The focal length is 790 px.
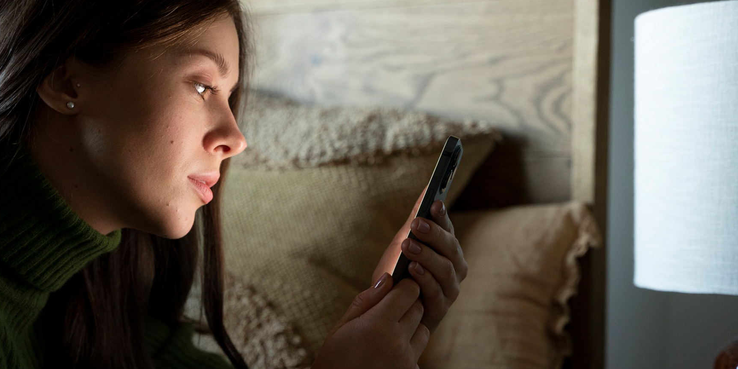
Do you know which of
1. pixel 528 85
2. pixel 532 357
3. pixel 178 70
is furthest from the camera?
pixel 528 85

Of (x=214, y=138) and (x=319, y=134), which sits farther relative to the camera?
(x=319, y=134)

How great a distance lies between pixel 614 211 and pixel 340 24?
0.74 m

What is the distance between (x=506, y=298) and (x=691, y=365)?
588 mm

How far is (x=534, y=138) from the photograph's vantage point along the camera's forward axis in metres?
1.53

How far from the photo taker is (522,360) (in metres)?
1.27

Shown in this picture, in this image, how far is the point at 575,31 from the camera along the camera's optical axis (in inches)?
58.5

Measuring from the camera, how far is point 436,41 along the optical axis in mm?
1618

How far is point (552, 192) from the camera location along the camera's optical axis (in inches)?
60.0

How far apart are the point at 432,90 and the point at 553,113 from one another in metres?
0.26

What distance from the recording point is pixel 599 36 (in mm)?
1456

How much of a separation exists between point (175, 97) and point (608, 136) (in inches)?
42.0

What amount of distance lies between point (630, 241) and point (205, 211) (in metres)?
1.06

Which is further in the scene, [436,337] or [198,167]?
[436,337]

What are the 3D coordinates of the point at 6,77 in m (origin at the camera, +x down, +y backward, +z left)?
(-0.10, -0.74, 0.33)

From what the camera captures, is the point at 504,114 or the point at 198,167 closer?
the point at 198,167

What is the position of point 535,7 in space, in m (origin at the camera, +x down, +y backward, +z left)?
(-0.35, -1.53, -0.33)

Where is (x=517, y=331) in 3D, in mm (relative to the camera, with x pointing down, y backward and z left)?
(243, -1290, -246)

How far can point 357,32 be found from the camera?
66.9 inches

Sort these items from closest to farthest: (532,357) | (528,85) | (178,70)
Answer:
(178,70) → (532,357) → (528,85)

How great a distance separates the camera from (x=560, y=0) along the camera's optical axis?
150 centimetres

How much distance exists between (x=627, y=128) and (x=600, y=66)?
294 mm

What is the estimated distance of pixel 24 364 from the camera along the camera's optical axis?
809 millimetres
